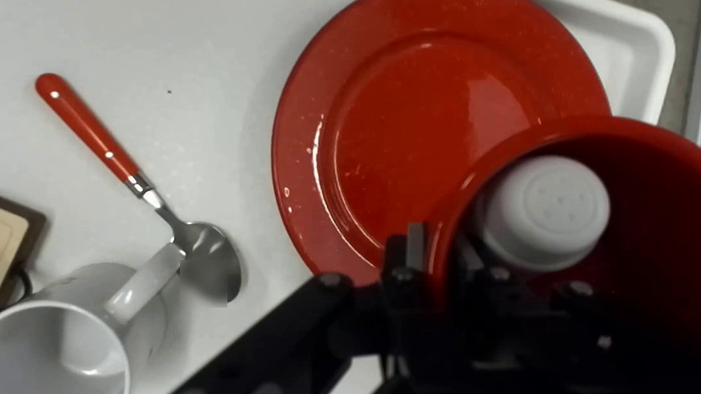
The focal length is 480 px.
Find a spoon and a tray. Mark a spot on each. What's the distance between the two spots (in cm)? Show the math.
Spoon: pixel (210, 266), depth ≈ 32.9 cm
Tray: pixel (173, 41), depth ≈ 33.4 cm
Gap in the image plane ≈ 16.0 cm
Depth gap = 33.4 − 32.9 = 0.5 cm
Total distance = √(gap in the image plane² + depth gap²) = √(16.0² + 0.5²) = 16.0 cm
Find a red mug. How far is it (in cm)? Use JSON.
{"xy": [669, 263], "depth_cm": 16.8}
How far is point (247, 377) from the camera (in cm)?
8.9
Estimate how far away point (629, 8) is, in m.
0.35
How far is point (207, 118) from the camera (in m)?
0.34
